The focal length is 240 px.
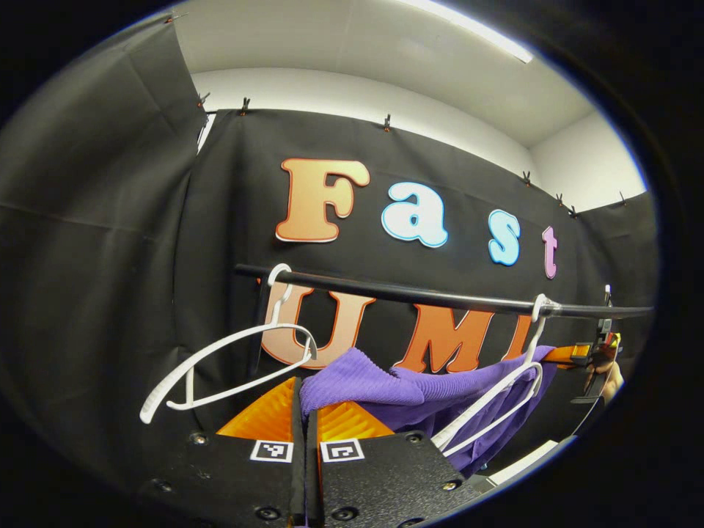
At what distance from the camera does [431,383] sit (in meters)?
0.138

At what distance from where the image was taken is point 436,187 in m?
0.745

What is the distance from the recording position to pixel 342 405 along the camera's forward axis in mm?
102

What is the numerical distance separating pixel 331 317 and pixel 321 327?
1.63 inches

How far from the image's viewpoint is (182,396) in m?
0.469

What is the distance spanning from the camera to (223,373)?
0.613 metres

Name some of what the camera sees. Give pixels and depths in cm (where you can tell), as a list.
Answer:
- empty white hanger (226,363)
- purple ribbed garment (416,389): 13.1 cm
- black rail (424,297): 24.0 cm

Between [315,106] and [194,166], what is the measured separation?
0.595 m

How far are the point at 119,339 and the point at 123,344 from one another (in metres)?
0.020

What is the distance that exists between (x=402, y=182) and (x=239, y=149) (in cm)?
56.8

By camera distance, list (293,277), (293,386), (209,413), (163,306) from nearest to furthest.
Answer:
1. (293,386)
2. (293,277)
3. (163,306)
4. (209,413)

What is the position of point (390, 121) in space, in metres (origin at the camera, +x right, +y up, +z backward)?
(0.201, 0.686, -0.825)

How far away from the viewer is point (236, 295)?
2.016 ft

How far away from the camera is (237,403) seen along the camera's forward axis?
1.973 ft

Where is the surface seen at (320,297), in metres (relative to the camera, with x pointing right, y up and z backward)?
(-0.081, -0.101, -0.613)

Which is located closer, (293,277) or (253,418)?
(253,418)

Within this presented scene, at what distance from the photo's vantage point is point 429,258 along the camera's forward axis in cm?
67.7

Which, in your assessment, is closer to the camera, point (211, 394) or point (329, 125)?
point (211, 394)
